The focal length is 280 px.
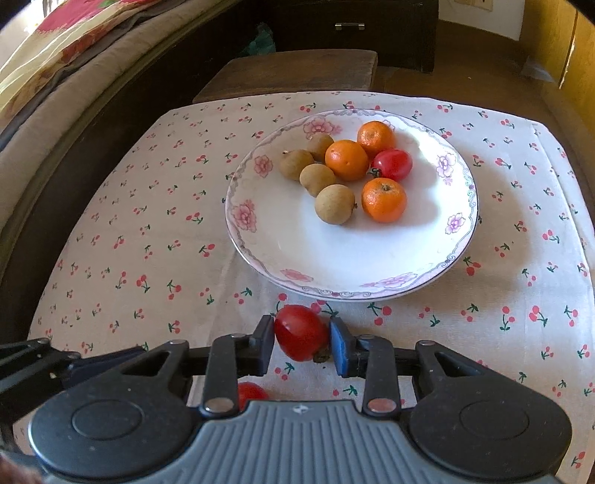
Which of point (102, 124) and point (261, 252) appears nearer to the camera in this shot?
point (261, 252)

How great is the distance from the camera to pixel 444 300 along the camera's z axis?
168 millimetres

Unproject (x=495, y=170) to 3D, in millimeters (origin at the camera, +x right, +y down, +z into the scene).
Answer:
(186, -84, 206)

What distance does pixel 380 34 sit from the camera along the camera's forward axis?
63.1cm

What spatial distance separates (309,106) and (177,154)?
0.17 meters

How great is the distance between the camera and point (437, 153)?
19.7cm

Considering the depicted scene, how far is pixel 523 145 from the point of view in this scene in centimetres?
21.1

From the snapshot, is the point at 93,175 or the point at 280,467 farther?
the point at 93,175

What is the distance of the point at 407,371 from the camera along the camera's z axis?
0.284 feet

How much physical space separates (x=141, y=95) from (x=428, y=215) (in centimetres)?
48.9

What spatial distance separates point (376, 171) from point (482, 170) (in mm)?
116

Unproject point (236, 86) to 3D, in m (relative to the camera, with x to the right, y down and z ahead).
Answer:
(-0.098, -0.268, 0.363)

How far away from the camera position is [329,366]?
165mm

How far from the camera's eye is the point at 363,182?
21.5 cm

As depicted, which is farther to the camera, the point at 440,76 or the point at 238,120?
the point at 440,76

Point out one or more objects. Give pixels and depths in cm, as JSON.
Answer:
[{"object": "white plate", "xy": [260, 238], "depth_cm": 19.7}, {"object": "red tomato", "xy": [300, 332], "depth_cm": 13.4}, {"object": "cherry-print cloth", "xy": [149, 231], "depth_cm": 24.7}]

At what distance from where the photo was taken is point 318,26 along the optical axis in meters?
0.65

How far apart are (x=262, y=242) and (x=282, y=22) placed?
2.918 feet
